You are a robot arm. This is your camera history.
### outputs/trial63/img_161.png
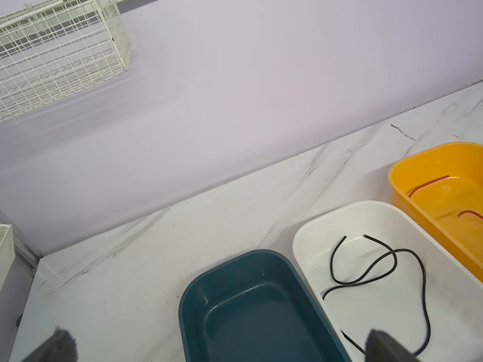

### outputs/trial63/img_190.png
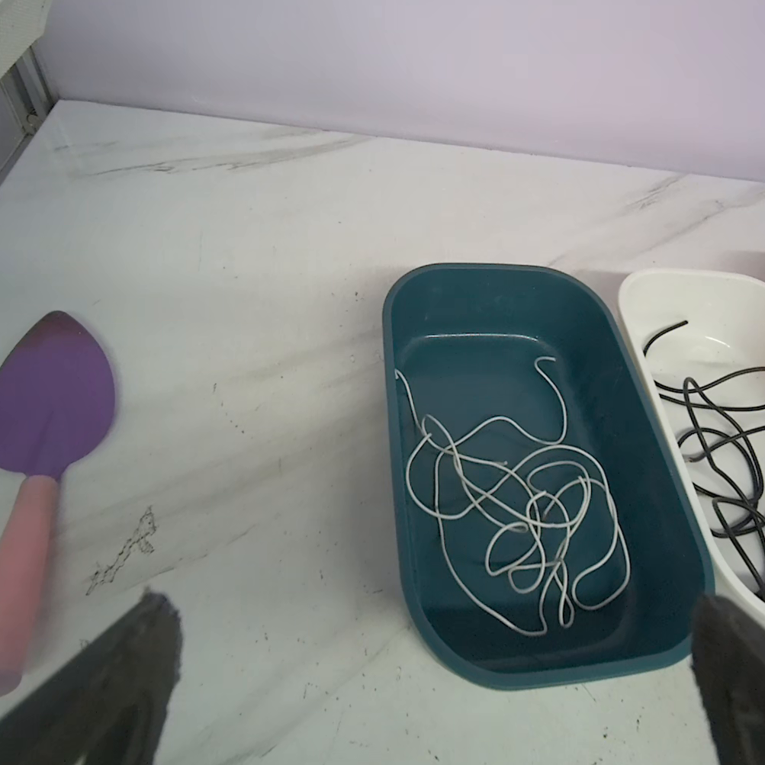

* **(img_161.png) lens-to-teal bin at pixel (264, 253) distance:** 0.413 meters
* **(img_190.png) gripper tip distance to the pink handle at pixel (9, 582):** 0.258 meters
